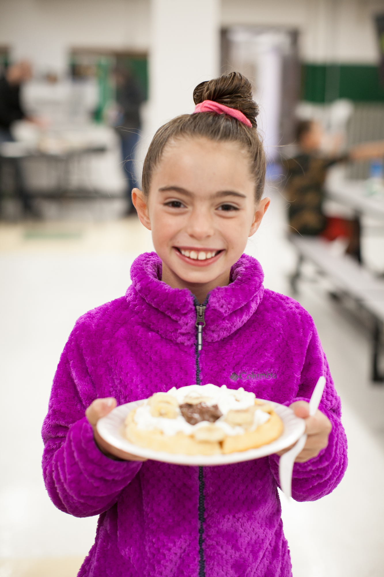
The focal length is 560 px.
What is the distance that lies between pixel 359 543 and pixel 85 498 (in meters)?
1.32

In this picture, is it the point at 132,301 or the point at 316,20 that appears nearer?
the point at 132,301

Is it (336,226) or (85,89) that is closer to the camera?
(336,226)

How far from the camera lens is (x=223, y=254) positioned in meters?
0.91

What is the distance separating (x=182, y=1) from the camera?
449cm

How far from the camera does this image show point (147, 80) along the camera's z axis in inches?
416

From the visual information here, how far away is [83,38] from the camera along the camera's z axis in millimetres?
10414

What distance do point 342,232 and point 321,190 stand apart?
1.16ft

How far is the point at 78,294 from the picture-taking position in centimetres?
434

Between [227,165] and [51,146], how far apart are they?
6.71 meters

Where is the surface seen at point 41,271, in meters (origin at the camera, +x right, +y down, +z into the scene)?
(-1.34, -0.15, 5.04)

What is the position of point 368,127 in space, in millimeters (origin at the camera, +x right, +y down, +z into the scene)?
(1761, -1601, 5625)

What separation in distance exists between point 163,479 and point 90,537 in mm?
1076

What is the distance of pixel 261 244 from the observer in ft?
19.3

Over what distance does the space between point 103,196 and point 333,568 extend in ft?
24.9

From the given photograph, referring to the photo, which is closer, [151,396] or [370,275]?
[151,396]

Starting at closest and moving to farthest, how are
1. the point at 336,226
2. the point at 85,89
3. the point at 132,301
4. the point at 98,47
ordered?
the point at 132,301, the point at 336,226, the point at 85,89, the point at 98,47

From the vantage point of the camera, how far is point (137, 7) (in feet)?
34.0

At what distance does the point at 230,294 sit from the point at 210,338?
3.1 inches

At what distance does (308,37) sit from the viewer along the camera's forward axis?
1102 cm

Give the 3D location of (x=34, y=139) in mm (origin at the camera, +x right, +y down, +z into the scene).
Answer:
(-2076, -1960, 7434)

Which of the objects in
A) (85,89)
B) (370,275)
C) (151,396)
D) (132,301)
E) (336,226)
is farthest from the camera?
(85,89)

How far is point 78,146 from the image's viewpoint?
7.34 m
